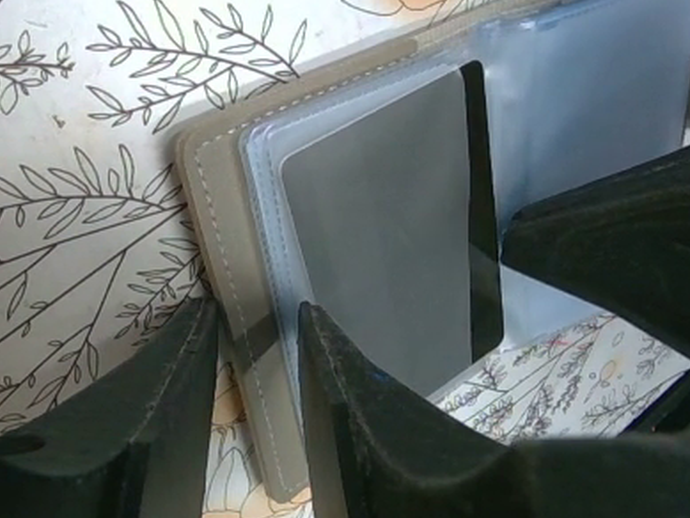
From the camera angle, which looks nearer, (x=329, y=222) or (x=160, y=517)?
(x=160, y=517)

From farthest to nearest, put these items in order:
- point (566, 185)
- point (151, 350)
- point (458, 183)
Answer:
1. point (566, 185)
2. point (458, 183)
3. point (151, 350)

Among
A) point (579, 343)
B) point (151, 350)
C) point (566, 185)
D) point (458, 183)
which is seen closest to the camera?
point (151, 350)

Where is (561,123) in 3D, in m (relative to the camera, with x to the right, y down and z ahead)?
(0.053, -0.034, 0.179)

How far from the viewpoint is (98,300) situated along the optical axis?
133mm

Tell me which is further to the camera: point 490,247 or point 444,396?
point 444,396

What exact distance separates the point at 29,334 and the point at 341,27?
0.087 metres

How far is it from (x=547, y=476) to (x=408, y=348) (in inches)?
5.79

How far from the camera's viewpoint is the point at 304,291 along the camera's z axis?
154 mm

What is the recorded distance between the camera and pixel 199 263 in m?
0.144

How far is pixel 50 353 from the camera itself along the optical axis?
0.131 metres

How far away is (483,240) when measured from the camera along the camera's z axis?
0.591 ft

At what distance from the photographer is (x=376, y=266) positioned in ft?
0.534

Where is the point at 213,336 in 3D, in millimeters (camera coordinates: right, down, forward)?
(-27, 16, 140)

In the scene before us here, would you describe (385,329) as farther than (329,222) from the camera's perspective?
Yes

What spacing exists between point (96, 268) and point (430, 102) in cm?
7.9

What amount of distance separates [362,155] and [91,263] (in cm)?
6.0

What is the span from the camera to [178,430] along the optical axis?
93 millimetres

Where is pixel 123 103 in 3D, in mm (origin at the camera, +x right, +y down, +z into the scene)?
(-40, -28, 120)

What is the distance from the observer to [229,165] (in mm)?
131

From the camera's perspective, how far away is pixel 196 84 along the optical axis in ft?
0.416

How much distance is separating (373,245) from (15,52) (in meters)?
0.086

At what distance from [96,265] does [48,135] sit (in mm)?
27
